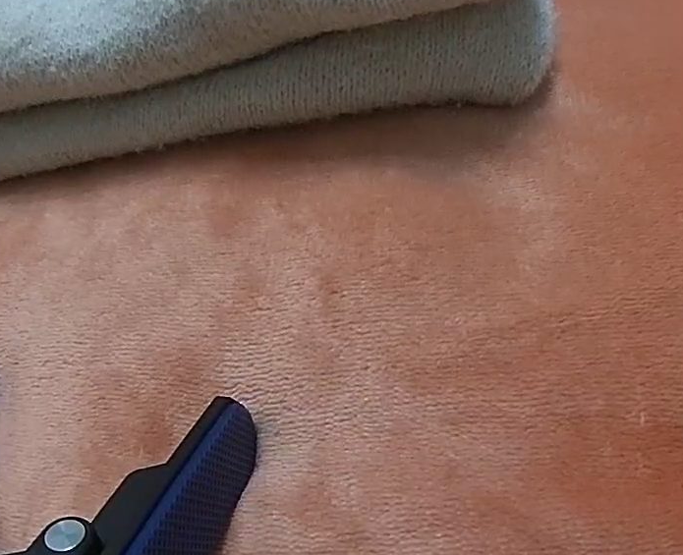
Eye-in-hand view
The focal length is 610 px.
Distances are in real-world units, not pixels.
Between the spot at pixel x=475, y=254 and the spot at pixel x=667, y=181, what's the distance? A rough figure will do.

Approx. 2 in

Identify the one closer to the camera: the spot at pixel x=167, y=527 or the spot at pixel x=295, y=62.

The spot at pixel x=167, y=527

What's the z-distance of the spot at pixel x=663, y=352 from the camera? A rough figure will do.

Approx. 4 in

